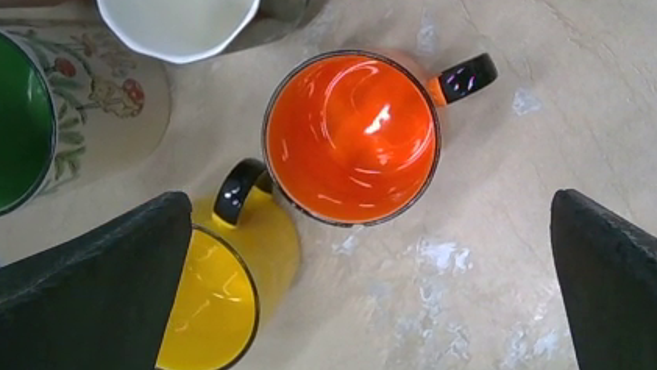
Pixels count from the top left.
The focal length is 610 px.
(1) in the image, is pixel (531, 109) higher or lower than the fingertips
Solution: Higher
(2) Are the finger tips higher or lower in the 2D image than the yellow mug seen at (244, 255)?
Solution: Higher
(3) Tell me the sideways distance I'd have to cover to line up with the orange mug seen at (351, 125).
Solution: 0.9 in to the left
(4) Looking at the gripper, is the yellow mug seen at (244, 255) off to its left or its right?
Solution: Left
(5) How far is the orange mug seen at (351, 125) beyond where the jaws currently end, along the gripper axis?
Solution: 6.4 in
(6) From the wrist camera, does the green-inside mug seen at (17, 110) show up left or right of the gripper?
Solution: Left
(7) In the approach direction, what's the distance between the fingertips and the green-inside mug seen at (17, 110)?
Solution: 7.1 in
